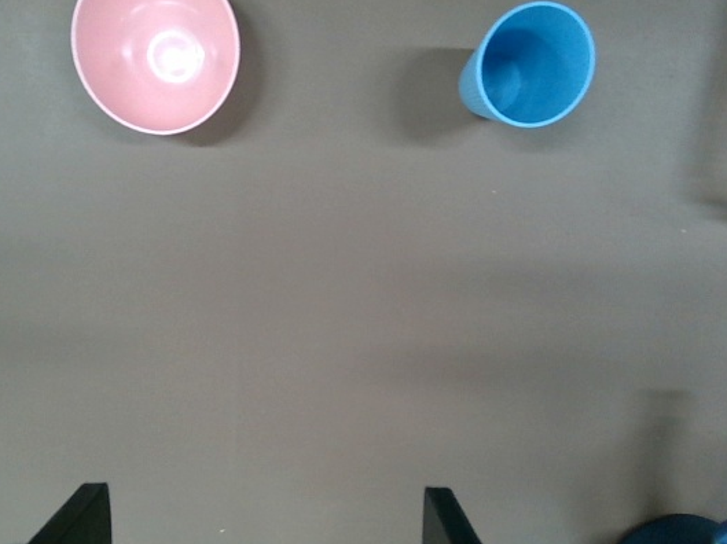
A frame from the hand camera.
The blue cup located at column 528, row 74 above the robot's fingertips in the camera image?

Yes.

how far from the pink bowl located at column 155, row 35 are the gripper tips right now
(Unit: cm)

The gap is 43.3cm.

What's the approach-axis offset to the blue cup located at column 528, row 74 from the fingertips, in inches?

The blue cup located at column 528, row 74: 12.5in.

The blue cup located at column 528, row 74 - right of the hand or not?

Yes.

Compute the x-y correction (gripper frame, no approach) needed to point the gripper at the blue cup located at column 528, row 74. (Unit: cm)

Move 20.4cm to the right and 22.2cm up.

